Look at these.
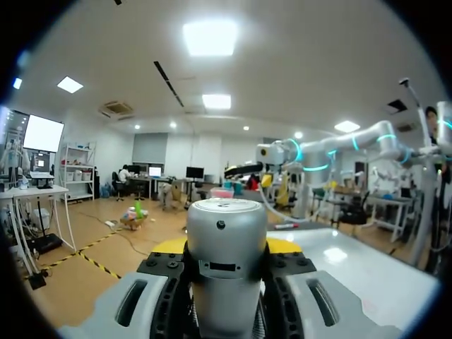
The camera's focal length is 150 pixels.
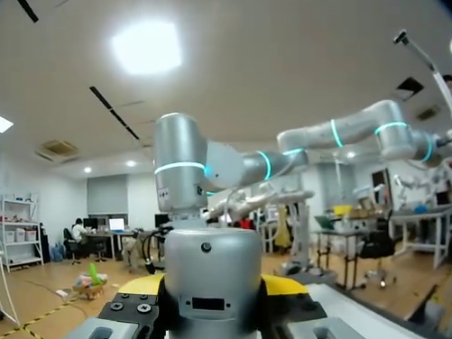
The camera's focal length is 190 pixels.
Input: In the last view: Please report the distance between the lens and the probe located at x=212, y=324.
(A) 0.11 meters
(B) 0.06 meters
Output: (B) 0.06 meters
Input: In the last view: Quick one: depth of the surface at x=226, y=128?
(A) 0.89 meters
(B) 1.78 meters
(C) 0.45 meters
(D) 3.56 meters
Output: (D) 3.56 meters
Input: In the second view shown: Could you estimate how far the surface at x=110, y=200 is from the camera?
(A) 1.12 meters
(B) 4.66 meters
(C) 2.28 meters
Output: (B) 4.66 meters
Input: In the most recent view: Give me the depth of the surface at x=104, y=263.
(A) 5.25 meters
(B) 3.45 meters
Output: (B) 3.45 meters
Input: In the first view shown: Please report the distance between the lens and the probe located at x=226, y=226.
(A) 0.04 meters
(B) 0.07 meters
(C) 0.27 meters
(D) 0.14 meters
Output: (B) 0.07 meters
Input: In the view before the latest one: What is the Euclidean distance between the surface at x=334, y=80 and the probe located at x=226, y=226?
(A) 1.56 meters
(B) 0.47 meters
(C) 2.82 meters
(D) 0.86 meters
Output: (C) 2.82 meters
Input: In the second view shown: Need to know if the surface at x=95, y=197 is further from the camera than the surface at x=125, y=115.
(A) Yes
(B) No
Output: (A) Yes
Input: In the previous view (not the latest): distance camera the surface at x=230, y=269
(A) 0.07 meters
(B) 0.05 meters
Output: (A) 0.07 meters
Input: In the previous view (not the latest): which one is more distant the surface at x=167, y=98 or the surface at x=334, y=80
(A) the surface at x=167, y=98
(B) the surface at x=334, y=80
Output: (A) the surface at x=167, y=98
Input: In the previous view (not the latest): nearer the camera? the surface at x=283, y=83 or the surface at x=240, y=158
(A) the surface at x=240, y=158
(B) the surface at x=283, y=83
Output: (B) the surface at x=283, y=83
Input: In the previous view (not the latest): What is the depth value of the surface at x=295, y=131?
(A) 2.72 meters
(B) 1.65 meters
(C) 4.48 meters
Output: (C) 4.48 meters
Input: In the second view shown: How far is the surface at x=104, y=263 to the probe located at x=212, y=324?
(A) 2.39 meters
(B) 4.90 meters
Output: (B) 4.90 meters
